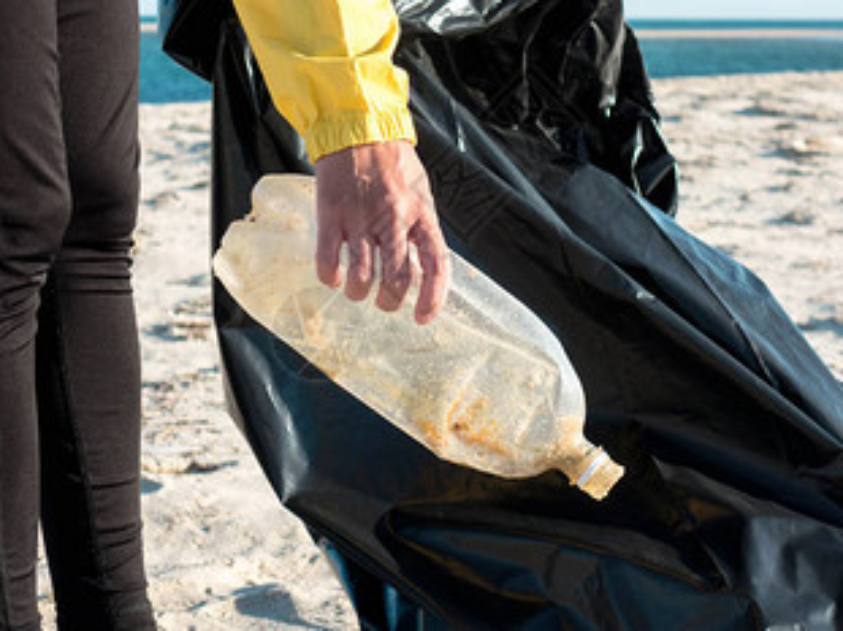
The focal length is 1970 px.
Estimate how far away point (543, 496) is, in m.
1.402
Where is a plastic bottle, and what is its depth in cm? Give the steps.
Location: (410, 364)
Edges: (226, 234), (622, 472)
Span in the image = √((622 − 226)² + (472 − 234)²) = 462 px
True span ≈ 33.0 cm
Distance = focal length × true span / span in the image = 1970 × 33.0 / 462 = 140.7 cm
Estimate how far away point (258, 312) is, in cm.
143.8
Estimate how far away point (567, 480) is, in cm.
140.0
